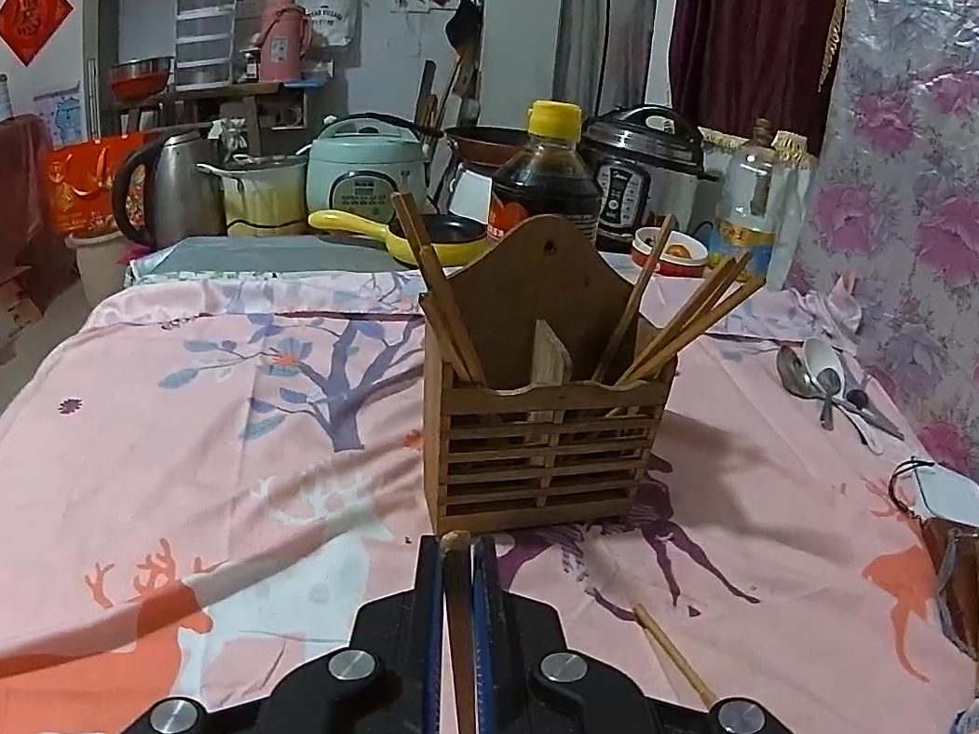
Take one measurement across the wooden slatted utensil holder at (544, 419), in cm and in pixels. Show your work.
Actual size ≈ 20.2 cm
Edge pixels: (549, 216), (549, 523)
Apparent size = 523 - 216 = 307 px
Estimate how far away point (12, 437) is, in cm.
40.8
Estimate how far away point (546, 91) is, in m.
2.103
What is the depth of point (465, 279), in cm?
34.2
